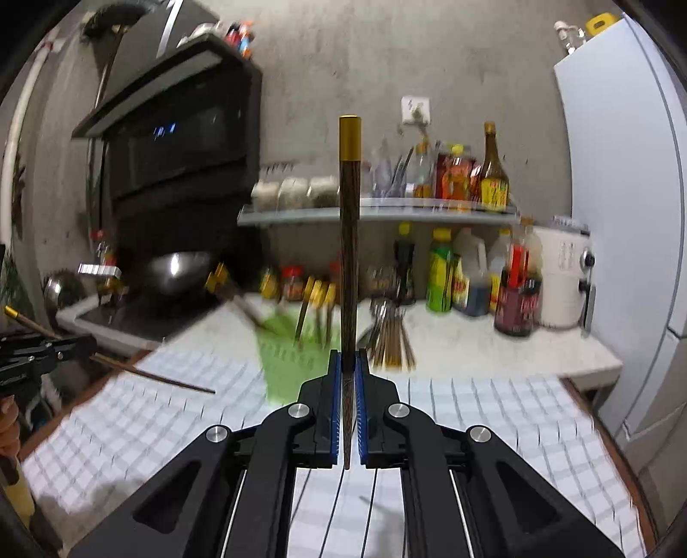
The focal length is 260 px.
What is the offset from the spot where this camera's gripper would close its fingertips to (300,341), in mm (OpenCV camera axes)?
(-61, 25, 204)

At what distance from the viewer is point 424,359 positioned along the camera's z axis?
51.1 cm

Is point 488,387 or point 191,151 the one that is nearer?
point 488,387

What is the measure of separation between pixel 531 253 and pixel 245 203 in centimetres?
84.3

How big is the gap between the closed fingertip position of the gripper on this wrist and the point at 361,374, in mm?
27

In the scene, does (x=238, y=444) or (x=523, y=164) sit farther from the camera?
(x=523, y=164)

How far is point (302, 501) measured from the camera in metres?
0.223

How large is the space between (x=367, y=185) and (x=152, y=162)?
885 mm

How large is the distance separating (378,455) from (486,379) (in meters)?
0.456

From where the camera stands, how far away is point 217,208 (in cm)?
81.2

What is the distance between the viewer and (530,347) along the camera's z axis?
51.1 centimetres

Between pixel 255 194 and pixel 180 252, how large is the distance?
461 millimetres

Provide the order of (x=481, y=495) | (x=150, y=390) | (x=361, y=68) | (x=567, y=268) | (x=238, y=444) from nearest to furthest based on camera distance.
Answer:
(x=481, y=495)
(x=238, y=444)
(x=150, y=390)
(x=567, y=268)
(x=361, y=68)

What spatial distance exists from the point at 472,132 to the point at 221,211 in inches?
34.00

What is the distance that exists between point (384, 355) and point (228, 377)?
1.032 feet

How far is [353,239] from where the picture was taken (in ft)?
0.279

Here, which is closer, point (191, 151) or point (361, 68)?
point (361, 68)

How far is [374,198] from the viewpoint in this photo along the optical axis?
66.8 cm

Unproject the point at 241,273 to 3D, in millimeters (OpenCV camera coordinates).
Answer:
(-379, -73, 898)

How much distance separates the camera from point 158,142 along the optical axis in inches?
28.59

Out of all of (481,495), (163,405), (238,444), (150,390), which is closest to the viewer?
(481,495)

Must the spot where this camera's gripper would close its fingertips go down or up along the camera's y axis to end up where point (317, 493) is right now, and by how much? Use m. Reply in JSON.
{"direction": "down", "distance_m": 0.189}

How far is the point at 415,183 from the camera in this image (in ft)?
2.156

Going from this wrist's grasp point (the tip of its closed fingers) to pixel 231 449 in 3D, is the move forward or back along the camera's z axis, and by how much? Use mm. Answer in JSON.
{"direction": "back", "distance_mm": 68}

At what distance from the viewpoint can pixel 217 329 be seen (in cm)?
65.6

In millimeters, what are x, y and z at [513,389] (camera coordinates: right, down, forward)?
(299, 172, 383)

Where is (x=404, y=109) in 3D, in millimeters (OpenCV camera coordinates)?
(175, -560, 648)
